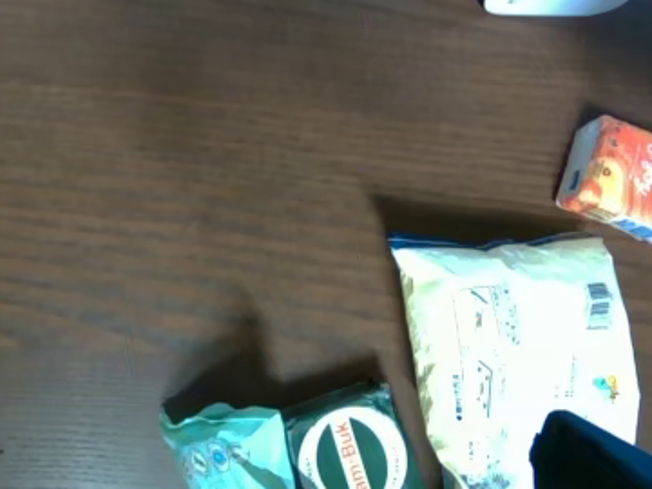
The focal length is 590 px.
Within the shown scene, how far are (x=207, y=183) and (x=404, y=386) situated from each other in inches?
6.15

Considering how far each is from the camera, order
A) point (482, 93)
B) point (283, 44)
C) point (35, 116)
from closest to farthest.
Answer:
point (35, 116) → point (283, 44) → point (482, 93)

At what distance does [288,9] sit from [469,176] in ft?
0.46

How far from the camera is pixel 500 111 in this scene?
0.36 m

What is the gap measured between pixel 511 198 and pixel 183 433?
0.23m

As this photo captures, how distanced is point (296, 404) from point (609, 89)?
265 millimetres

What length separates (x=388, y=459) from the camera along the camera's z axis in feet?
1.00

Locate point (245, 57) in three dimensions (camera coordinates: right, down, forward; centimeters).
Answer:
(-4.6, -10.5, 32.7)

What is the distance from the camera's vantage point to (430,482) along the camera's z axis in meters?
0.33

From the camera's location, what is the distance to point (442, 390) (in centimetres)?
28.7

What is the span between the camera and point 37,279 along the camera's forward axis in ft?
0.96

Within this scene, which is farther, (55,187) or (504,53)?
(504,53)

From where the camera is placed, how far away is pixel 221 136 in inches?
12.62

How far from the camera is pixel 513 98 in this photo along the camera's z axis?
14.29 inches

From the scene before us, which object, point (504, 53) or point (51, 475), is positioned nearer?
point (51, 475)

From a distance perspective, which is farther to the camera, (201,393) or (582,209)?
(582,209)

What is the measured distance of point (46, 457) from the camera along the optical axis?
11.31 inches

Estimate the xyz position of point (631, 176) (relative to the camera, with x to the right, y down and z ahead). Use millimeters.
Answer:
(164, -37, 343)

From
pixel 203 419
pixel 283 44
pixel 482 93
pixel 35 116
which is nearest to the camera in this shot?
pixel 203 419

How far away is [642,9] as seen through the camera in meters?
0.39

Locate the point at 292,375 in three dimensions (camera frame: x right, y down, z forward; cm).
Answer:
(-1.9, 7.1, 32.1)

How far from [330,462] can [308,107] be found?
190 millimetres

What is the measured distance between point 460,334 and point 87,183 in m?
0.20
